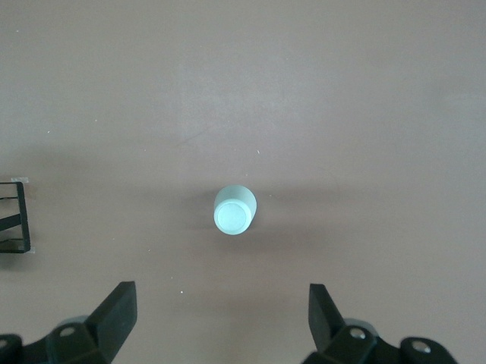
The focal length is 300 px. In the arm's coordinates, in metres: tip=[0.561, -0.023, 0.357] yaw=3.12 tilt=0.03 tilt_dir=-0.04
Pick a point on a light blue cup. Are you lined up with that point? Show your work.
Light blue cup: at (235, 202)
Where the gripper would land: (241, 201)
Offset right in the picture ≈ -0.009 m
Offset up in the picture ≈ -0.001 m
Picture right, in the arm's axes = (cos(yaw), sin(yaw)) = (cos(3.12), sin(3.12)) = (-1.000, 0.022)
Picture up, in the arm's axes = (-sin(yaw), cos(yaw)) = (-0.022, -1.000)
Move = offset right × picture right + offset up × picture up = -0.009 × (-1.000, 0.022) + (-0.001) × (-0.022, -1.000) = (0.009, 0.001) m
Target = tip + move = (0.561, -0.023) + (0.009, 0.001) = (0.570, -0.022) m
Length of the move = √(0.009² + 0.001²) = 0.009 m
Lined up (within 0.02 m)? 0.009 < 0.02, so yes
